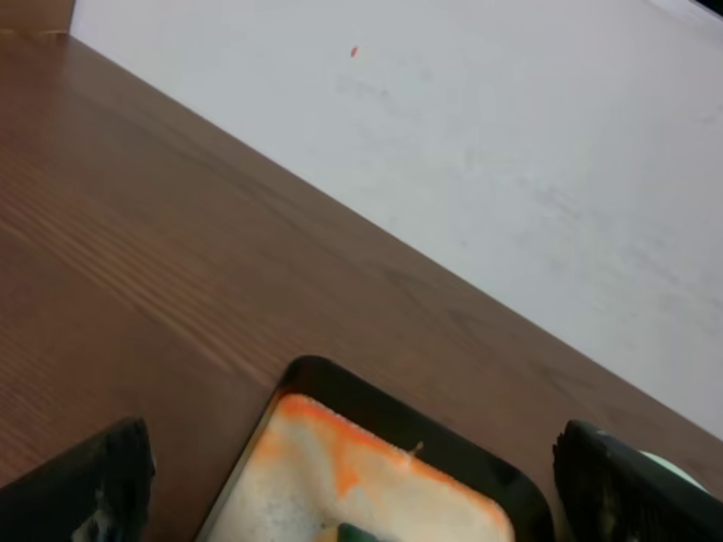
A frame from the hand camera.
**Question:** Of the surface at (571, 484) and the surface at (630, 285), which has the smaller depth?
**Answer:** The surface at (571, 484).

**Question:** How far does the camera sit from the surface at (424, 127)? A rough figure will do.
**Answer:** 555 mm.

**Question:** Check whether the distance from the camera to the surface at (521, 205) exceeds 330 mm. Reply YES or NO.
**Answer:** YES.

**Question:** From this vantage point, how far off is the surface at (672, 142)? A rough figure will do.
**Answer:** 510 mm.

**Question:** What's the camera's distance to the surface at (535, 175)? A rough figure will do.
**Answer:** 550 mm.

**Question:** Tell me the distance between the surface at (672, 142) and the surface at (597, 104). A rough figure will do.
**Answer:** 88 mm.

